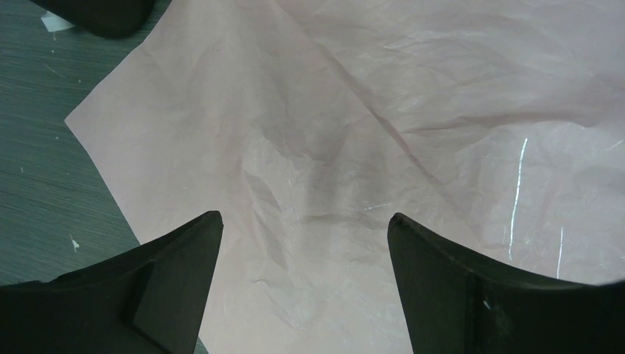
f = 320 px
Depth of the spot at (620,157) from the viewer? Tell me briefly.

Looks like 22.1 cm.

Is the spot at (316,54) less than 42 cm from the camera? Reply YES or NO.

YES

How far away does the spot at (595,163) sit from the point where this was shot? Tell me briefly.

Close to 22.5 cm.

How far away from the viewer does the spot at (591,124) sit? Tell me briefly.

I'd estimate 22.6 cm.

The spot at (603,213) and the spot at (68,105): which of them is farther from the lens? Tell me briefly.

I'd go with the spot at (68,105).

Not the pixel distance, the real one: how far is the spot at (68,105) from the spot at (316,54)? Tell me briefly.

Close to 29.8 cm.

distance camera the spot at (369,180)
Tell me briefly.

Its depth is about 27.3 cm.

